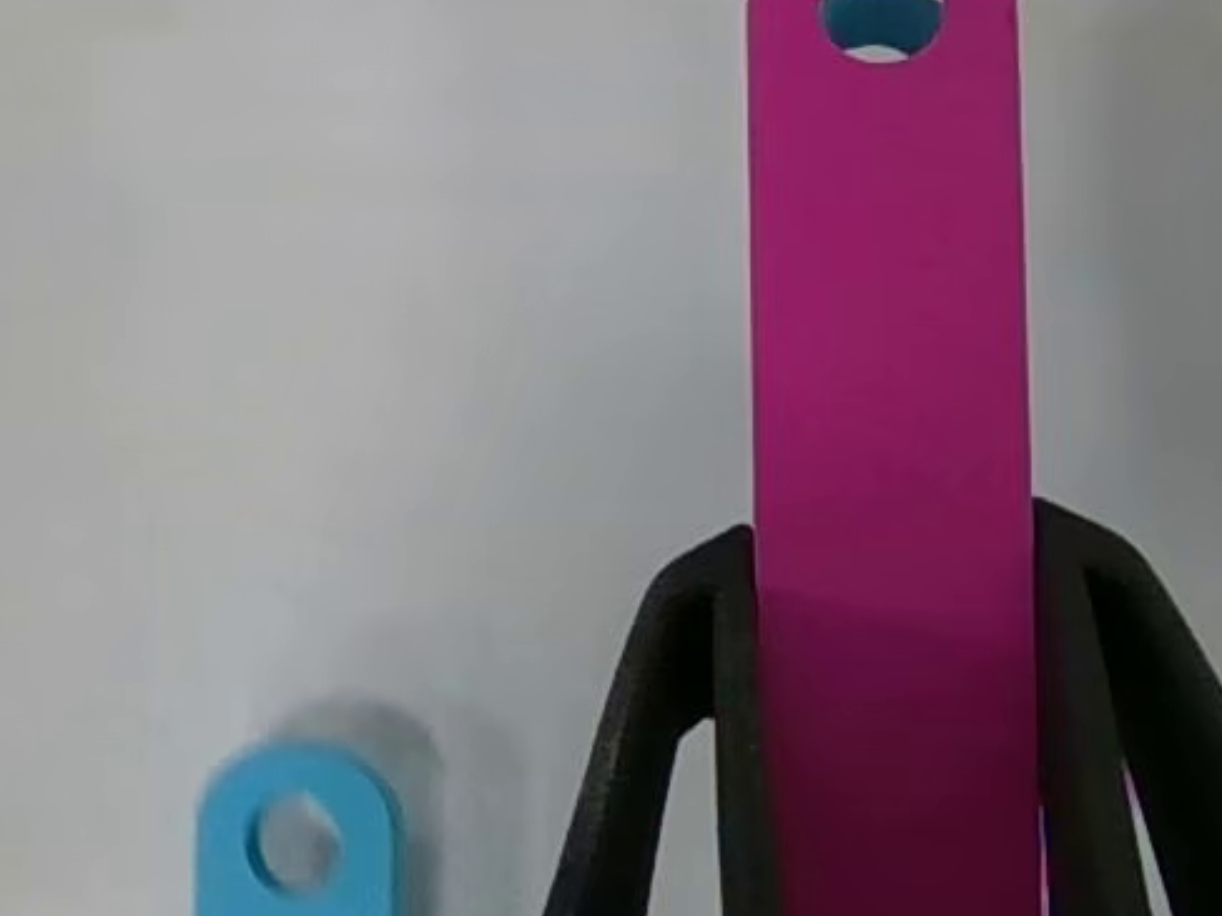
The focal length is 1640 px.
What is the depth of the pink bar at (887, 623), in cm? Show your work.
Real size ≈ 2.0 cm
Edges: (758, 628), (1033, 618)
Apparent size = sqrt((1033 - 758)^2 + (628 - 618)^2) = 275 px
Distance from the camera = focal length * real size / apparent size = 1640 * 2.0 / 275 = 11.9 cm
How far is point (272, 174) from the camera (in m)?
0.169
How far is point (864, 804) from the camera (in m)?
0.117
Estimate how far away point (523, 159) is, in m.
0.166
